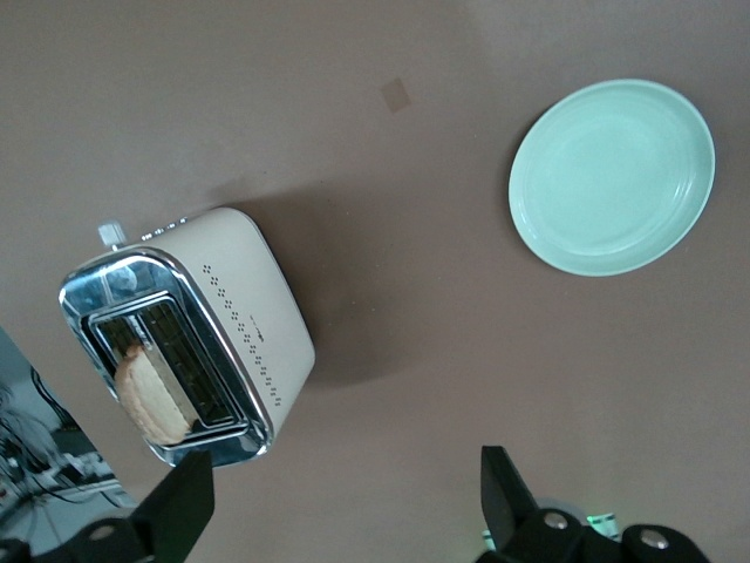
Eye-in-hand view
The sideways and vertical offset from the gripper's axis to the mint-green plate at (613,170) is 0.257m right and 0.156m up.
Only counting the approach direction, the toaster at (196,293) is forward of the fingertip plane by 0.249m.
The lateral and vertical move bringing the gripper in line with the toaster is 0.155m left and 0.034m up.
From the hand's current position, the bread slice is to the left.
